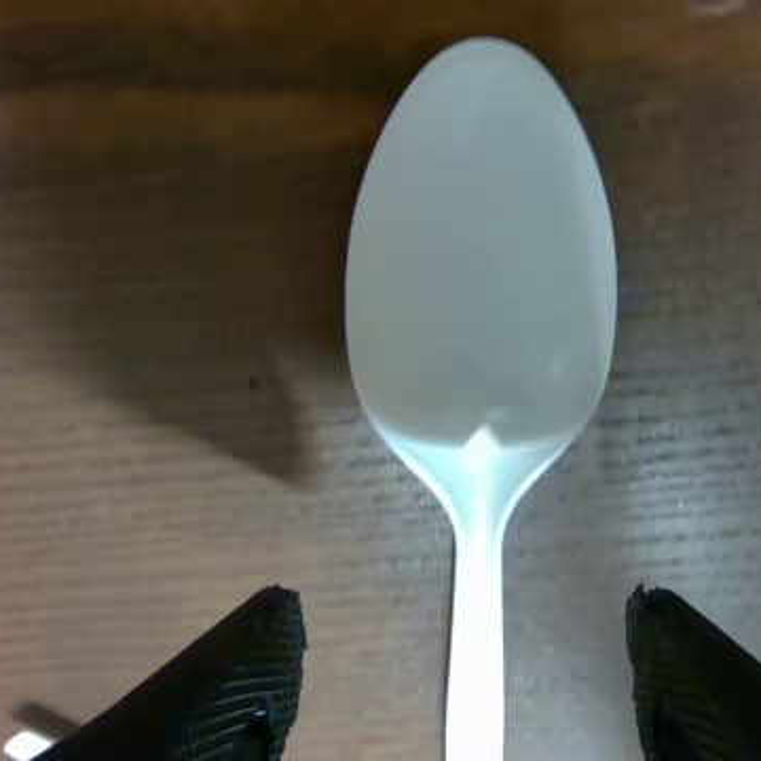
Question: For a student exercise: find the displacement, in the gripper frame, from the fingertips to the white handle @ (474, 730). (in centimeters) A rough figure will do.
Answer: right: 0 / down: 6 / forward: 3

